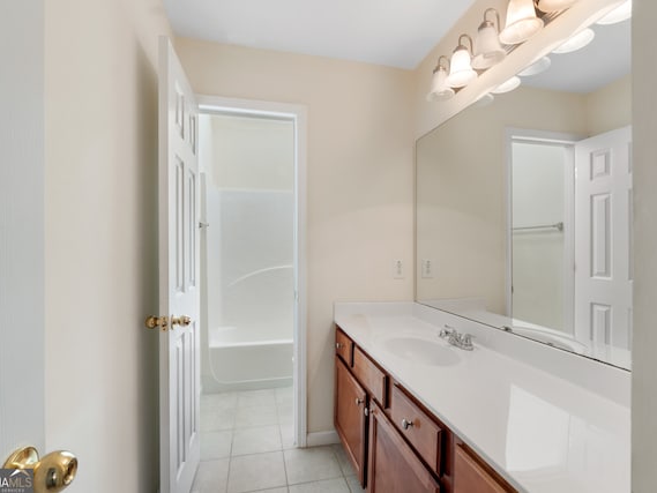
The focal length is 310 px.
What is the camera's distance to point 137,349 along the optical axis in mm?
1232

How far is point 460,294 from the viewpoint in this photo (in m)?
1.66

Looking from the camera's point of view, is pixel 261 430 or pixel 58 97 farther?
pixel 261 430

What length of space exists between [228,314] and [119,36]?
250 centimetres

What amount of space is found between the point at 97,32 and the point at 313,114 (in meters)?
1.17

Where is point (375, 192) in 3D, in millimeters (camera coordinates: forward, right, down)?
(1983, 304, -349)

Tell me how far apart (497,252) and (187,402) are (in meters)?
1.64

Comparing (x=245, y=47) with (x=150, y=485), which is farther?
(x=245, y=47)

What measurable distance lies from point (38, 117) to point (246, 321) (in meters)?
2.85

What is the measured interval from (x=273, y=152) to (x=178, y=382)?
244cm

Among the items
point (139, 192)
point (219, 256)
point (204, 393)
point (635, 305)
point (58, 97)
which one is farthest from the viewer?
point (219, 256)

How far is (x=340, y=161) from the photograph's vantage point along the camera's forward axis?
6.32 ft

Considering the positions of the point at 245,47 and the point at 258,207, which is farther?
the point at 258,207

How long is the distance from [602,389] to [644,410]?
824mm

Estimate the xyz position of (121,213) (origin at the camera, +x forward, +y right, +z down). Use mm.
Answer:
(1081, -723, -117)

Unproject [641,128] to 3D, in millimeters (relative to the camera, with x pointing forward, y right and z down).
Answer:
(332, 337, -127)

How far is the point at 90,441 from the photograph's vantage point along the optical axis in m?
0.87

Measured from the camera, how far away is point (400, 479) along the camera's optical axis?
1068 millimetres

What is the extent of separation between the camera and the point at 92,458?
87cm

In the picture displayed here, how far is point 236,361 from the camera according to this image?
2.64m

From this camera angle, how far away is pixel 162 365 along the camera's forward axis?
1183 millimetres

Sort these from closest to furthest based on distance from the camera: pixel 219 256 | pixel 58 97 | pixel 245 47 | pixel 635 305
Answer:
pixel 635 305, pixel 58 97, pixel 245 47, pixel 219 256

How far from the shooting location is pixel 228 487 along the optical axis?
1.56 m
